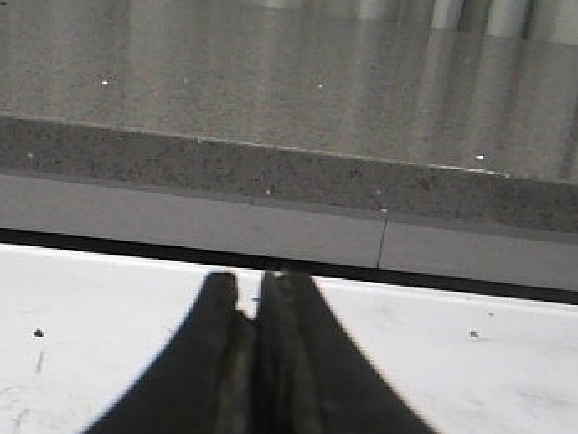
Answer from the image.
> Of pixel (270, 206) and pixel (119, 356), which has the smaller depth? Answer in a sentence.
Comparing pixel (270, 206) and pixel (119, 356), the smaller distance from the camera belongs to pixel (119, 356).
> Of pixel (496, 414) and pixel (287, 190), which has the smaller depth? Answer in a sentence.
Comparing pixel (496, 414) and pixel (287, 190), the smaller distance from the camera belongs to pixel (496, 414).
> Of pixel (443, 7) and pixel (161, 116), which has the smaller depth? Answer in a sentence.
Comparing pixel (443, 7) and pixel (161, 116), the smaller distance from the camera belongs to pixel (161, 116).
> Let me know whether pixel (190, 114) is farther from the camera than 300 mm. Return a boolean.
true
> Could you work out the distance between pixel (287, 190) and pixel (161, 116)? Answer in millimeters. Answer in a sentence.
Pixel (287, 190) and pixel (161, 116) are 109 mm apart.
